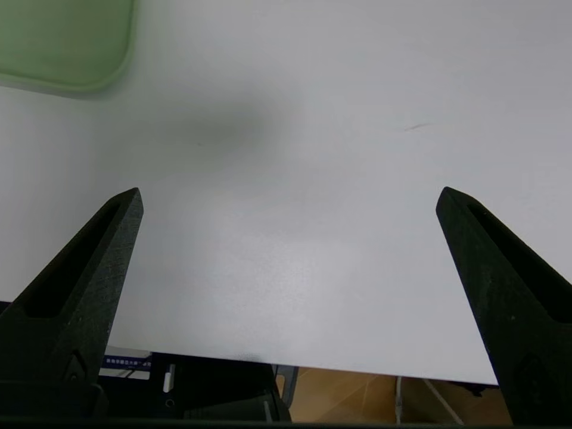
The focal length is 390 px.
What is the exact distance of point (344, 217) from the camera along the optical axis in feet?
0.916

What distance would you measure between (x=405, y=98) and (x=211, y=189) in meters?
0.149

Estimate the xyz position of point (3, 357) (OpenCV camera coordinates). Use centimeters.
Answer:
(-4.7, 2.4, 6.0)

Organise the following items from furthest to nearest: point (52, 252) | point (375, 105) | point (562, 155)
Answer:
1. point (562, 155)
2. point (375, 105)
3. point (52, 252)

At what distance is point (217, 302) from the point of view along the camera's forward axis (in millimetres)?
268

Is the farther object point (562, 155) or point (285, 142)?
point (562, 155)

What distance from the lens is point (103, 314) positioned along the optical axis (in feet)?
0.279

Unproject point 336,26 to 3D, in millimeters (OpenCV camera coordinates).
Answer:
(33, -126, 263)

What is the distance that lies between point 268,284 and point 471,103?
19.5cm

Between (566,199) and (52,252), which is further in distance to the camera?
(566,199)

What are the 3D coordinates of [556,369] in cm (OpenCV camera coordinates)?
(4.8, 2.8, 7.2)

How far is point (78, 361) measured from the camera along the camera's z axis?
0.237 ft

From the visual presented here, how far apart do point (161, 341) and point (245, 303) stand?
0.212ft

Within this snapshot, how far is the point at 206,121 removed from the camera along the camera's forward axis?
0.829ft

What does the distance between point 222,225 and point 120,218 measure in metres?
0.165

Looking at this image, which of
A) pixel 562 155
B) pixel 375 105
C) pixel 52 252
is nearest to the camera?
pixel 52 252

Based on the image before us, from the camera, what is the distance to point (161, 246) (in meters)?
0.256

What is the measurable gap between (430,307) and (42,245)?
0.918 feet

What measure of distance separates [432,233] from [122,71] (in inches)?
9.56

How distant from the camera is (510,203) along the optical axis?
0.304 metres

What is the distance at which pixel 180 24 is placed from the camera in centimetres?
24.3

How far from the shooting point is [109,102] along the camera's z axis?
0.786 ft

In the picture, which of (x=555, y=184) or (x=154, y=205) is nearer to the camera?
(x=154, y=205)
